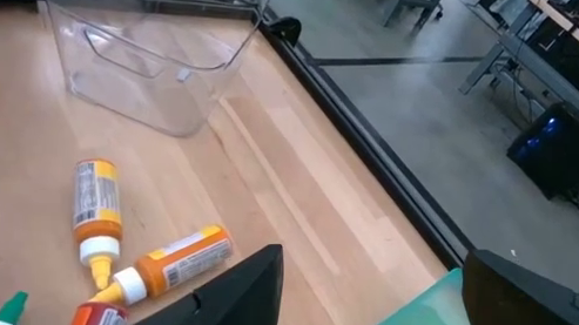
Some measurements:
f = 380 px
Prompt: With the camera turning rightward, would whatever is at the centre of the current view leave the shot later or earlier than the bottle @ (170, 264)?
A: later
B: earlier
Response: A

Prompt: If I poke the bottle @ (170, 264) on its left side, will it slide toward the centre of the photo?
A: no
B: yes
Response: B

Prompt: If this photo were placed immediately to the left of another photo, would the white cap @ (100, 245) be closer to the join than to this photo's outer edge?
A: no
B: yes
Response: A

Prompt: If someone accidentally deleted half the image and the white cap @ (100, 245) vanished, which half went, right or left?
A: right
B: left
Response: B

